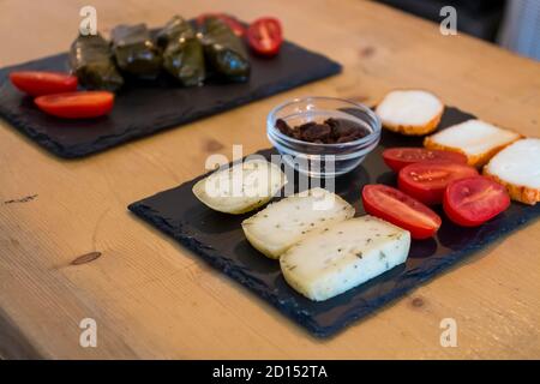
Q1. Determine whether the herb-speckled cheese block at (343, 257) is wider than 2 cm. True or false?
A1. true

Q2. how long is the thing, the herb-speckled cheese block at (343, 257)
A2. My estimate is 7.6 cm.

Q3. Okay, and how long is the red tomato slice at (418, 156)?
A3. Looks like 5.4 cm.

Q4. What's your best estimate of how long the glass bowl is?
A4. That's around 7.4 cm.

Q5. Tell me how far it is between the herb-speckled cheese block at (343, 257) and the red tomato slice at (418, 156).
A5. Somewhere around 13.5 cm.

